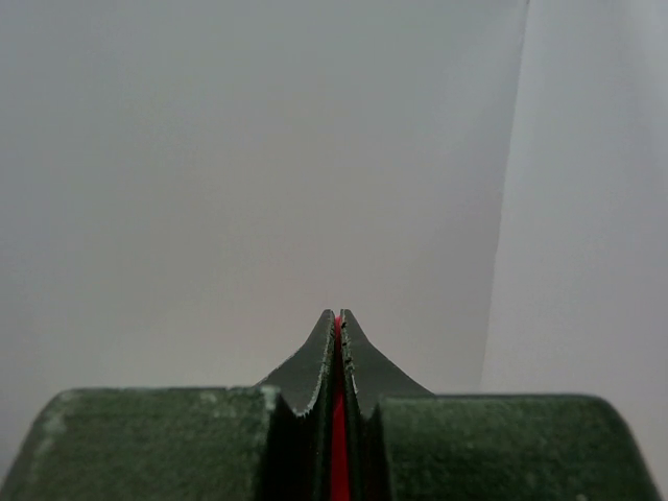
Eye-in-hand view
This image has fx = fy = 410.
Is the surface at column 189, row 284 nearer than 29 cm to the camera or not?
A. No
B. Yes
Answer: A
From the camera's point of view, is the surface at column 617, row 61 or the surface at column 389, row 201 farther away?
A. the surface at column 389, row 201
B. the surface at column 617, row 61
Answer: A
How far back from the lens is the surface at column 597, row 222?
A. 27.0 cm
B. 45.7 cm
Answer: B
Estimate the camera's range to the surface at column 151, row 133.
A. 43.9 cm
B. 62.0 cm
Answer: B
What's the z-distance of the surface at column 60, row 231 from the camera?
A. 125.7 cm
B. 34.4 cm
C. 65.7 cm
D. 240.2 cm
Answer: C
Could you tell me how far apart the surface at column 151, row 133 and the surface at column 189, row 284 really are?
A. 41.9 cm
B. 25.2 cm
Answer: B
